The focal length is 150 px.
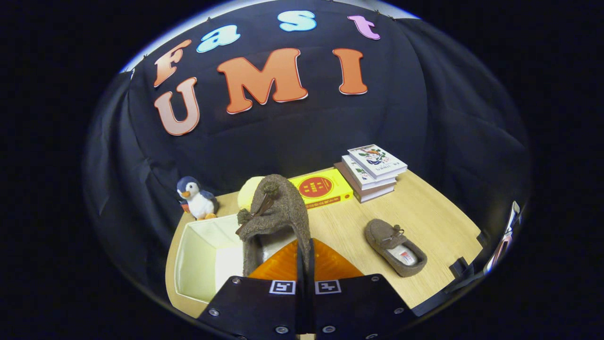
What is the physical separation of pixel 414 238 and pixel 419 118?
792 mm

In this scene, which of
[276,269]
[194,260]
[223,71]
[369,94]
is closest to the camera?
[276,269]

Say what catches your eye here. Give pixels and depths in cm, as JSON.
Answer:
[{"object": "orange lid", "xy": [330, 264], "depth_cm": 9.0}, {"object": "bench", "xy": [424, 207], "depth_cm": 40.9}, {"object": "open storage box", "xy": [198, 264], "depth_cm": 25.9}]

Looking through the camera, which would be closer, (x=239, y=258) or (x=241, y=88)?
(x=239, y=258)

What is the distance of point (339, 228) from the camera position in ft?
1.423

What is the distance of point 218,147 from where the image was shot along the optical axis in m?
0.638

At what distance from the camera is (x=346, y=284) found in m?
0.061

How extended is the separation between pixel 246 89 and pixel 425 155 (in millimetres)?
1140

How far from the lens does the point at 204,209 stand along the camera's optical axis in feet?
1.670

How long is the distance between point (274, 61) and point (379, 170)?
64.0cm

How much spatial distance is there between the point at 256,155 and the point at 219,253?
0.512 m

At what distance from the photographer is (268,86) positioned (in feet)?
1.689

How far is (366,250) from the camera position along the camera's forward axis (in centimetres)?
34.6

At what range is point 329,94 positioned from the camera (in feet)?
1.933

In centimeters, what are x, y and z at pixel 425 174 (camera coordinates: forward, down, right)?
(91.2, -1.5, 90.0)

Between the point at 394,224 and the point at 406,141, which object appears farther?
the point at 406,141

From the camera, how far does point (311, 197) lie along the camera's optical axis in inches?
20.72

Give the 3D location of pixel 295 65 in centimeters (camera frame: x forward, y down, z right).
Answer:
(47.7, -51.9, -4.6)
